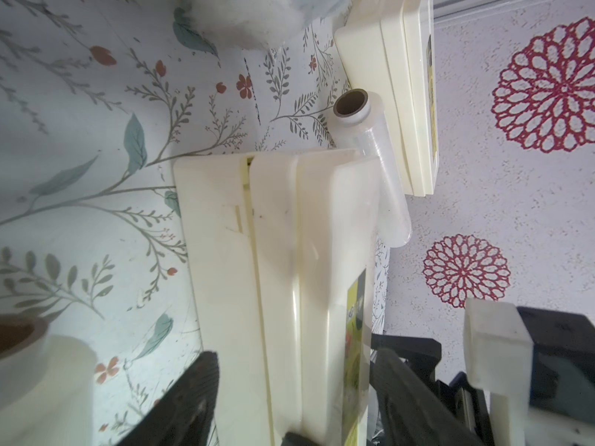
how much further back is the spot at [238, 69] compared to the spot at [109, 312]
Reply in plain English. Answer: Just about 5.2 centimetres.
Which one is closer to the lens, the spot at [7, 222] or the spot at [441, 421], in this image? Reply in plain English. Answer: Looks like the spot at [441, 421].
Distance of the spot at [522, 190] from the lens? Reply in plain English. Answer: Approximately 50.8 centimetres.
Distance of the spot at [7, 222] relative to the spot at [198, 307]? Reply in plain English. Answer: Approximately 9.8 centimetres.
For this photo, is the spot at [198, 307] or the spot at [591, 102] closer to the camera? Reply in plain English. Answer: The spot at [198, 307], it seems.
